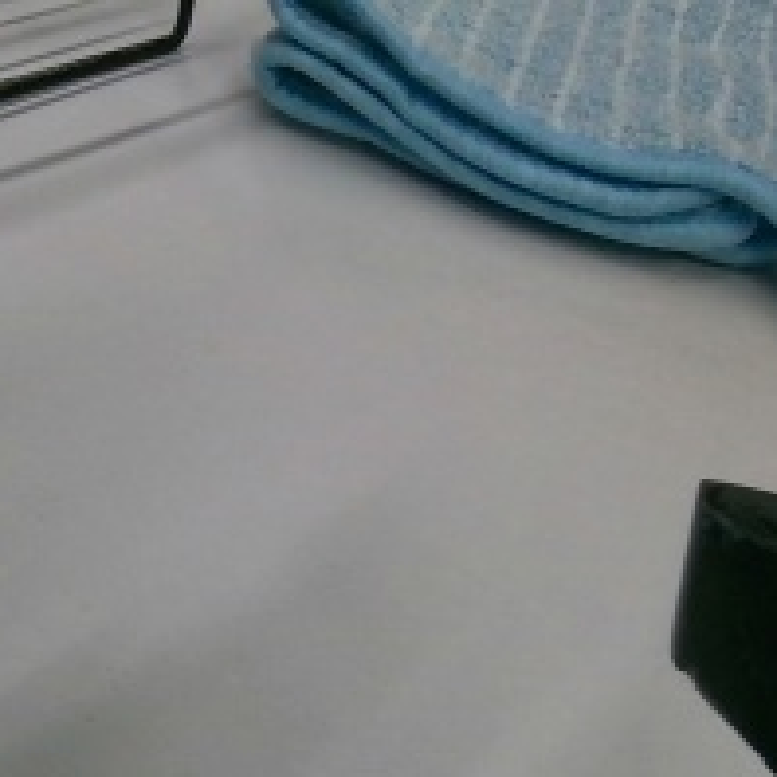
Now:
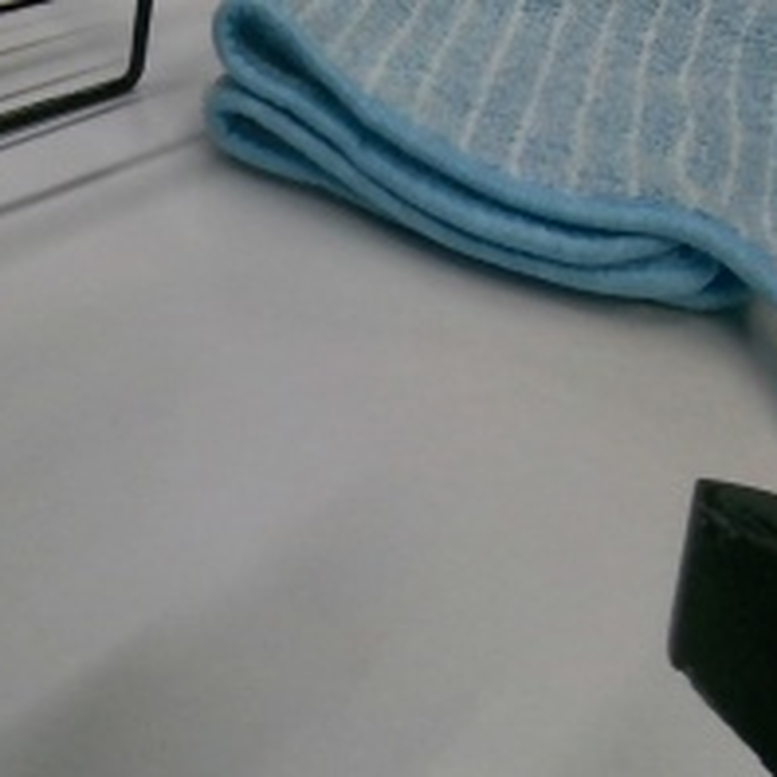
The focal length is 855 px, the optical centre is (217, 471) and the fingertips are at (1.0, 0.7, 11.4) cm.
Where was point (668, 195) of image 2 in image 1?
[711, 148]
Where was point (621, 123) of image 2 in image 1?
[660, 84]
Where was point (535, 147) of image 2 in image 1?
[578, 103]
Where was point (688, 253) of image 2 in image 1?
[730, 206]
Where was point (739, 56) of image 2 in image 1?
[771, 25]
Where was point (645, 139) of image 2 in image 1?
[684, 98]
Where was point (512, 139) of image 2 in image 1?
[555, 95]
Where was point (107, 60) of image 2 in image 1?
[153, 21]
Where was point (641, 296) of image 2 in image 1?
[683, 250]
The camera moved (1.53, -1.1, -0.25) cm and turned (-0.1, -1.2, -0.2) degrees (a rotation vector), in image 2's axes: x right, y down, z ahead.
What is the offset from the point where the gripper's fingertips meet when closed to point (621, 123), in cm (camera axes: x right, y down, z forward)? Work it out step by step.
In image 1: (660, 84)
Lens distortion: small
Without the rotation = (660, 84) rotated by (0.1, 1.2, 0.2) degrees = (685, 79)
Parallax in x = 685 - 621 = 64 px
Pixels from centre = 685 - 217 = 468 px
Depth = (focal length * move right - pixels from centre * move ahead) / parallax = (855 * 1.53 - 468 * (-0.25)) / 64 = (1308.15 - (-117)) / 64 = 1425.15 / 64 = 22.3 cm
Right of the camera ~ 10.7 cm
Down from the camera ~ -9.2 cm
Offset = (right, down, depth) - fingertips = (10.7, -9.2, 22.3) - (1.0, 0.7, 11.4) = (9.7, -9.9, 10.9) cm
Would closing now pinch that exact spot? no
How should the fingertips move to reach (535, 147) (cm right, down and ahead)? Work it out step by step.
In image 1: (578, 103)
Lens distortion: small
Without the rotation = (578, 103) rotated by (0.1, 1.2, 0.2) degrees = (601, 99)
Parallax in x = 601 - 535 = 66 px
Pixels from centre = 601 - 217 = 384 px
Depth = (focal length * move right - pixels from centre * move ahead) / parallax = (855 * 1.53 - 384 * (-0.25)) / 66 = (1308.15 - (-96)) / 66 = 1404.15 / 66 = 21.3 cm
Right of the camera = (x - centre x) * depth / focal length = (535 - 217) * 21.3 / 855 = 7.9 cm
Down from the camera = (y - centre y) * depth / focal length = (147 - 471) * 21.3 / 855 = -8.1 cm
Offset = (right, down, depth) - fingertips = (7.9, -8.1, 21.3) - (1.0, 0.7, 11.4) = (6.9, -8.8, 9.9) cm
Would closing now pinch that exact spot? no
